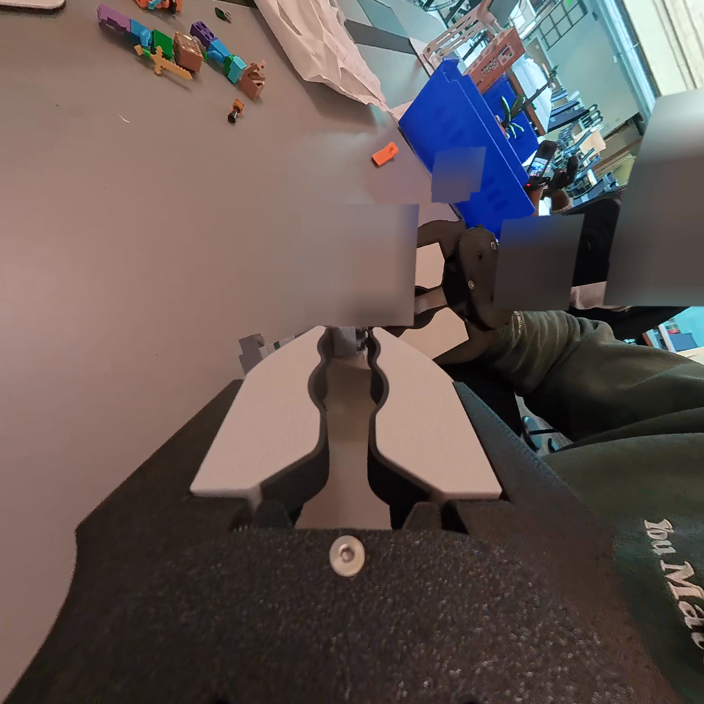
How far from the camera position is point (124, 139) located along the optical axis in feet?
0.637

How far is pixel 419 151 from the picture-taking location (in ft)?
1.722

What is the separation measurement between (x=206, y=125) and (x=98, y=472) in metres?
0.262

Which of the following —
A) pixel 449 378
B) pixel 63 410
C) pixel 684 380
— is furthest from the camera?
pixel 684 380

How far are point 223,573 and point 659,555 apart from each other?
307 millimetres

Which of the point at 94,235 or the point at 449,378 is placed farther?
the point at 94,235

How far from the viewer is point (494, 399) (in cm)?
36.0

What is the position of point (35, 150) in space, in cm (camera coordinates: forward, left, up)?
(16.1, 17.2, 10.9)

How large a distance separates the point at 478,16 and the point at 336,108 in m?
0.634

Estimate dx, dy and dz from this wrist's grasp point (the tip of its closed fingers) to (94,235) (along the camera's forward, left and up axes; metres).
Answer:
(0.022, 0.143, 0.056)

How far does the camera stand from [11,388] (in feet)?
0.418

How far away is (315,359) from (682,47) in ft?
22.863

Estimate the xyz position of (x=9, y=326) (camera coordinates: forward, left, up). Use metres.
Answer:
(0.133, 0.154, 0.012)

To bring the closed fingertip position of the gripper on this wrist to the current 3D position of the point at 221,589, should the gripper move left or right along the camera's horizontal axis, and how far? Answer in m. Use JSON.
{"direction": "left", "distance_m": 0.019}

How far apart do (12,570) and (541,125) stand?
2981 millimetres

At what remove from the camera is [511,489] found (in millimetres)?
64

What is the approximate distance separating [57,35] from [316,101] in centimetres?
24.9

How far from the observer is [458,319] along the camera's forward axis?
7.66 inches

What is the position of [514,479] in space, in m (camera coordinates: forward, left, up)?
(0.066, -0.036, -0.029)

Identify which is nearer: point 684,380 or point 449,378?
point 449,378

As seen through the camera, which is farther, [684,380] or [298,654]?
[684,380]

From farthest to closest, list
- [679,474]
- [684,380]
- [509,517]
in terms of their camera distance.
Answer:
[684,380], [679,474], [509,517]

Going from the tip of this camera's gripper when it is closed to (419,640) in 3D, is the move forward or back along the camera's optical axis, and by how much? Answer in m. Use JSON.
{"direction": "back", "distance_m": 0.103}

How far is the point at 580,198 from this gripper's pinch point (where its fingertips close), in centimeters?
542.2

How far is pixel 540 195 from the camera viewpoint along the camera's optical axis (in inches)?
33.96

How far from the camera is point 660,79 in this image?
4079 mm

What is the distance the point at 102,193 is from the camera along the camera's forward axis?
175 mm
